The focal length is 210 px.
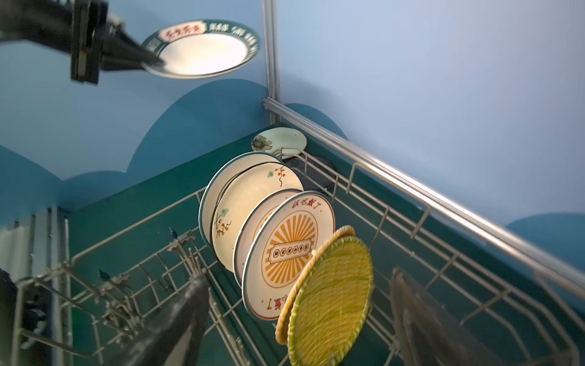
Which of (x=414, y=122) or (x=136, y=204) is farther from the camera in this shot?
(x=136, y=204)

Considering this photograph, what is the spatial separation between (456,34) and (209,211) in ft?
1.726

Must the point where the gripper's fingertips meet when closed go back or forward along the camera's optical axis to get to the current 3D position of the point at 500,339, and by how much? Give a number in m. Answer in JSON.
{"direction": "back", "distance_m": 0.043}

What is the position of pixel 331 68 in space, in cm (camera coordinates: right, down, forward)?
(11.0, -27.2, 60.8)

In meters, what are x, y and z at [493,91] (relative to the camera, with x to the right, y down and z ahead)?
(0.358, -0.127, 0.368)

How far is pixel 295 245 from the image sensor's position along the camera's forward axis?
1.127 feet

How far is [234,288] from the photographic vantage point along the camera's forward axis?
1.315ft

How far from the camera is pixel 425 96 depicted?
0.452m

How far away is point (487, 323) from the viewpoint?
5.6 centimetres

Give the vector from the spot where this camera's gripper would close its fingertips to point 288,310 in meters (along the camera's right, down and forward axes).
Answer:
(-0.006, 0.105, 0.143)

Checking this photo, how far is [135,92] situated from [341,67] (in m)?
0.564

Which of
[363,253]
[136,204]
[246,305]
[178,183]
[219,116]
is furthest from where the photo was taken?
[219,116]

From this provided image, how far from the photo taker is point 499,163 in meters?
0.403

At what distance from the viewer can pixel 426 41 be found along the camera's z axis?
1.351ft

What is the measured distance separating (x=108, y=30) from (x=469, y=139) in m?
0.638

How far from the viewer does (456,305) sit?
63 mm

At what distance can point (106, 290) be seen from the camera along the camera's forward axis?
310 millimetres

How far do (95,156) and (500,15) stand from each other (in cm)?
91.4

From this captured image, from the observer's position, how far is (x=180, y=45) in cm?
34.9

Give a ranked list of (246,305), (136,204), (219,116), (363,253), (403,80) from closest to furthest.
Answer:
(246,305)
(363,253)
(403,80)
(136,204)
(219,116)

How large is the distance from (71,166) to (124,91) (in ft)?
0.752

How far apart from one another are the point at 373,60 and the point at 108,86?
0.658 meters

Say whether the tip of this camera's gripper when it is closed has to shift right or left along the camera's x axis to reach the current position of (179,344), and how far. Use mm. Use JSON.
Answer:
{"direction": "left", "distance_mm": 41}

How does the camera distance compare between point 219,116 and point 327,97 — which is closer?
point 327,97

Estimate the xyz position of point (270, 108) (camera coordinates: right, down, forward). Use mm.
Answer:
(-98, -223, 832)

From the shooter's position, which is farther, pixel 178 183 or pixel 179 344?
pixel 178 183

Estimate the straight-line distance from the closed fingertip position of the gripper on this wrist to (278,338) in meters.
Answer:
0.212
